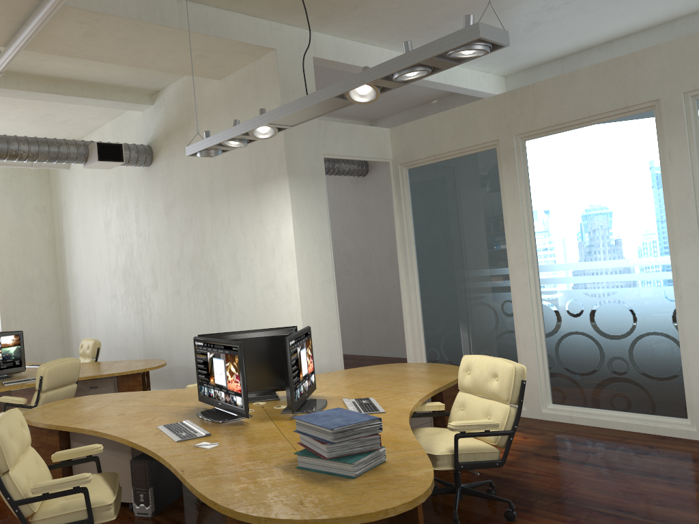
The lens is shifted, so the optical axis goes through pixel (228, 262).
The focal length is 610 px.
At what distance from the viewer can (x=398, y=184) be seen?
24.5ft

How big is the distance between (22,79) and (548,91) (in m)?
5.98

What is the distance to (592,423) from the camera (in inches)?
229

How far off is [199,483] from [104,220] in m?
7.67

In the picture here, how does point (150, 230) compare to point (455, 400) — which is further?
point (150, 230)

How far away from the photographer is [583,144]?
582cm

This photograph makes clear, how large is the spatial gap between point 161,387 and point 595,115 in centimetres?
636

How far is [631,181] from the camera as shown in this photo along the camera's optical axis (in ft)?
18.1

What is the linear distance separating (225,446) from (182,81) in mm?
5688

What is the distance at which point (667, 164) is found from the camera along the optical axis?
17.1 feet

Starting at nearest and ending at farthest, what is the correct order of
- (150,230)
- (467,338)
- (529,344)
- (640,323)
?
(640,323) → (529,344) → (467,338) → (150,230)

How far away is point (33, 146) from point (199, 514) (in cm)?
516

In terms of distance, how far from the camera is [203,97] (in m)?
7.65

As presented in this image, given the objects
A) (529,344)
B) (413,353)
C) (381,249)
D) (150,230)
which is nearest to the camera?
(529,344)

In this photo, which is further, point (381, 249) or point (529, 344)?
point (381, 249)

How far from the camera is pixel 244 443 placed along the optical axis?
359 cm

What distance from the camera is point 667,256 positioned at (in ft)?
17.5

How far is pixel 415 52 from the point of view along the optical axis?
11.7 feet

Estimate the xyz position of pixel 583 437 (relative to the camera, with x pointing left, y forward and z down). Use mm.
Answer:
(-3233, 5517, 1596)

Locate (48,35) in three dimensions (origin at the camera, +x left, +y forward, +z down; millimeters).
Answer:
(1691, 5674, -2121)

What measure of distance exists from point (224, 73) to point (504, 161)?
327 cm

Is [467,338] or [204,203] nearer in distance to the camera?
[467,338]

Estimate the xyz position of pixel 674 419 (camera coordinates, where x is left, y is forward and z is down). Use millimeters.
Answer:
(-3925, 5325, 1384)
